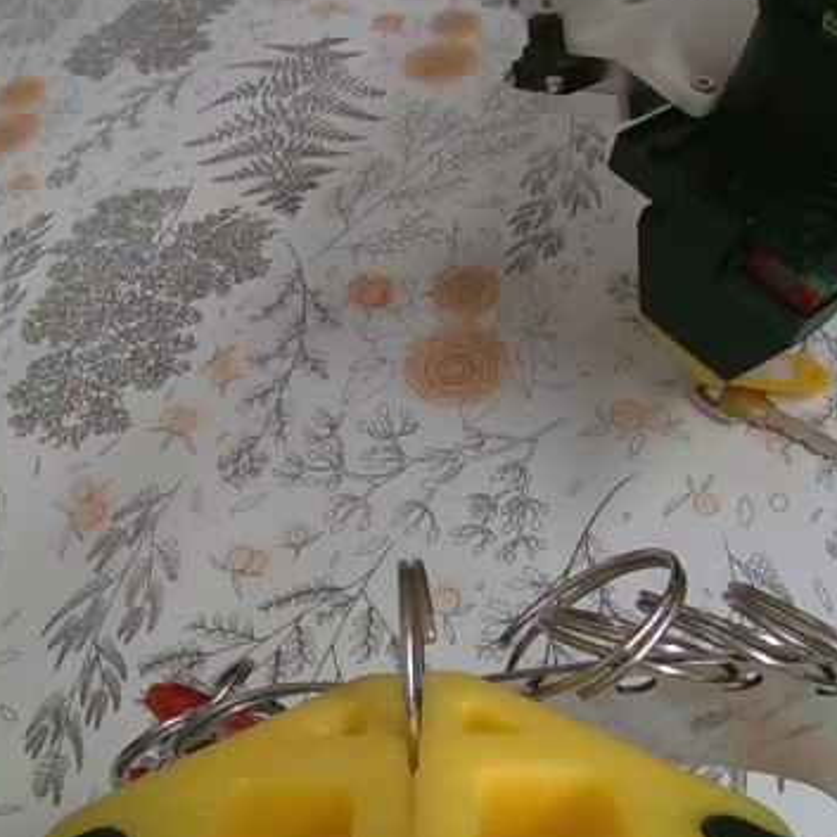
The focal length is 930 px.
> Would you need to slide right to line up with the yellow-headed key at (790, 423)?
yes
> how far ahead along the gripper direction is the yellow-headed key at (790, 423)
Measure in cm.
20.4
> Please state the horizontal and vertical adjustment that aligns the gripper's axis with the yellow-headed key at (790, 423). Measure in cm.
13.1 right and 7.6 down
